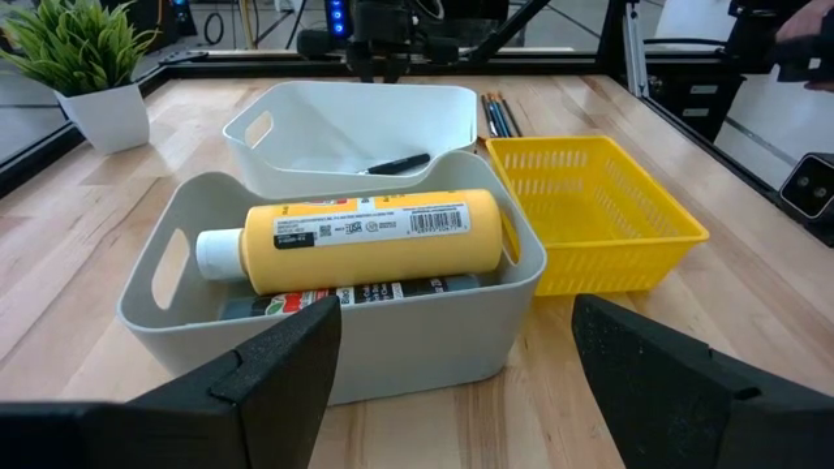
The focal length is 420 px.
Trimming the picture from its left side, which would disappear sooner: the yellow bottle at (348,241) or the white cap at (218,241)?
(A) the yellow bottle
(B) the white cap

(B)

Consider two statements: the yellow bottle at (348,241) is to the right of the white cap at (218,241), and the yellow bottle at (348,241) is to the left of the white cap at (218,241). Which statement fails, the second claim or the first claim?
(A) the first claim
(B) the second claim

(B)

